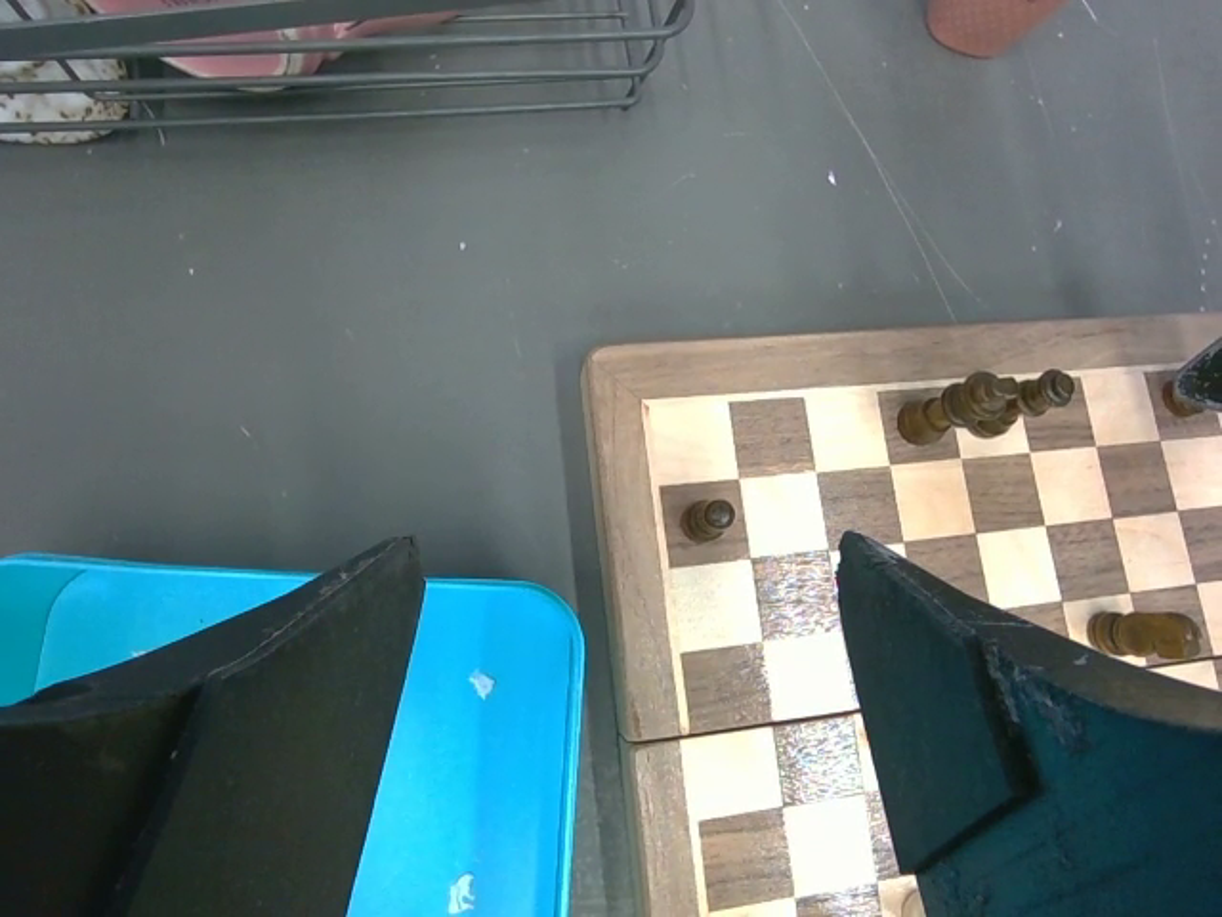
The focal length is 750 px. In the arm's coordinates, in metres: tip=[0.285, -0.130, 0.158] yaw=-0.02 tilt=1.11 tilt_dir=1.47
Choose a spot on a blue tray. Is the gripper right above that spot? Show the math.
Blue tray: at (478, 793)
Where the gripper would land: (569, 595)
Error right in the picture ≈ -0.032 m
Error up in the picture ≈ -0.071 m
Picture right, in the arm's axes = (cos(yaw), sin(yaw)) = (cos(-0.02), sin(-0.02)) = (1.000, -0.020)
Picture up, in the arm's axes = (-sin(yaw), cos(yaw)) = (0.020, 1.000)
Move = error right × picture right + error up × picture up = -0.032 × (1.000, -0.020) + (-0.071) × (0.020, 1.000) = (-0.033, -0.070) m
Goal = tip + move = (0.285, -0.130) + (-0.033, -0.070) = (0.252, -0.200) m
Distance to move = √((-0.033)² + (-0.070)²) = 0.077 m
Lined up (within 0.02 m)? 0.077 ≥ 0.02, so no
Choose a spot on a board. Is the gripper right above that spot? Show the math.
Board: at (1079, 514)
Where the gripper would land: (569, 595)
Error right in the picture ≈ 0.201 m
Error up in the picture ≈ 0.032 m
Picture right, in the arm's axes = (cos(yaw), sin(yaw)) = (cos(-0.02), sin(-0.02)) = (1.000, -0.020)
Picture up, in the arm's axes = (-sin(yaw), cos(yaw)) = (0.020, 1.000)
Move = error right × picture right + error up × picture up = 0.201 × (1.000, -0.020) + 0.032 × (0.020, 1.000) = (0.202, 0.028) m
Goal = tip + move = (0.285, -0.130) + (0.202, 0.028) = (0.487, -0.102) m
Distance to move = √(0.202² + 0.028²) = 0.204 m
Lined up (within 0.02 m)? 0.204 ≥ 0.02, so no
